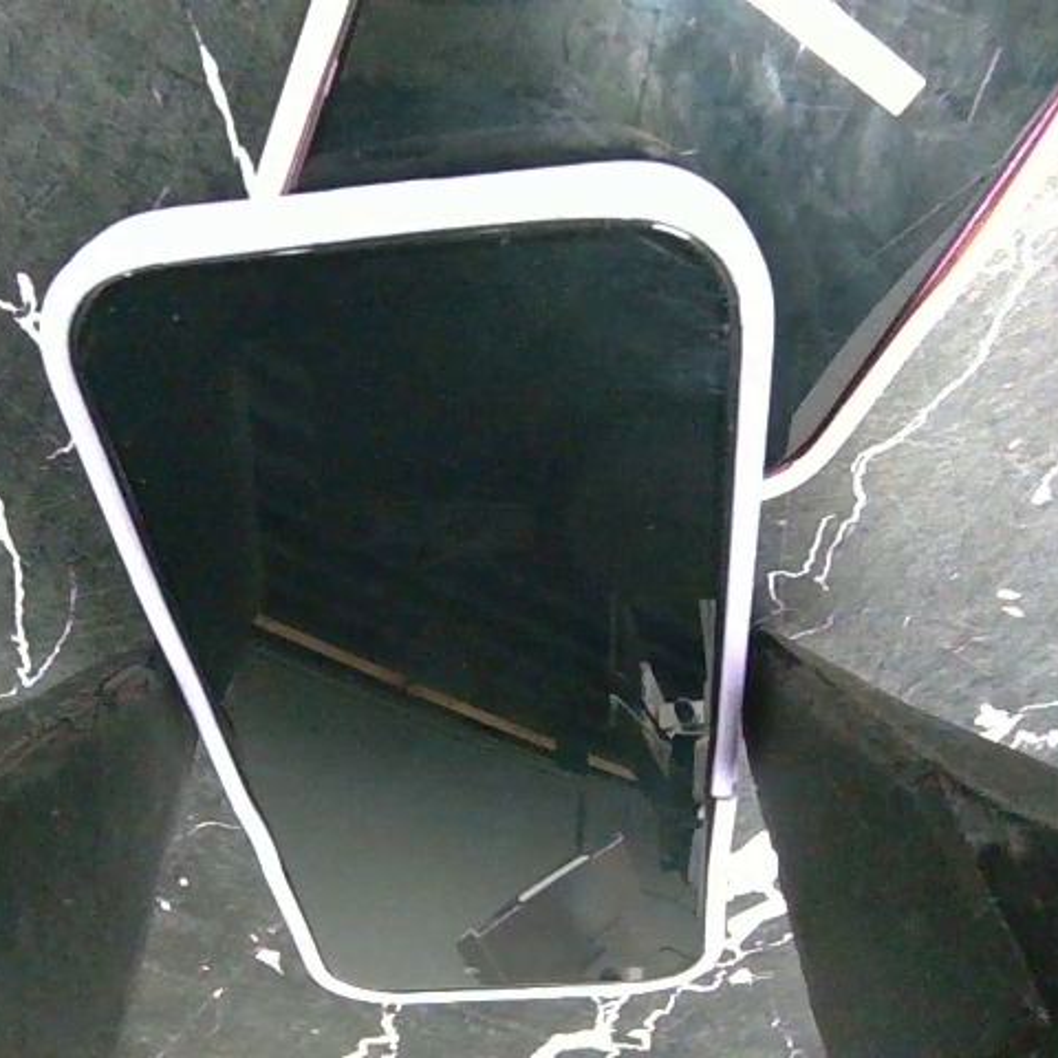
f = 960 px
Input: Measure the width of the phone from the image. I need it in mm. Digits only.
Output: 78
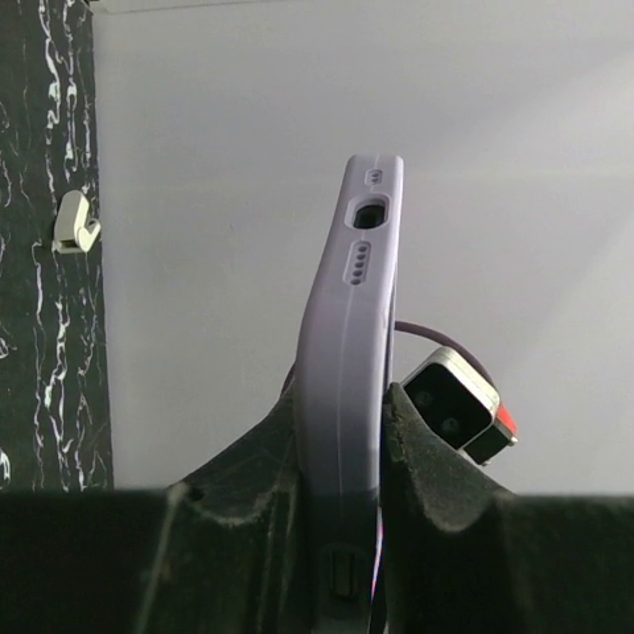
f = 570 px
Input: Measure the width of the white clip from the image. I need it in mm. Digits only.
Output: 47
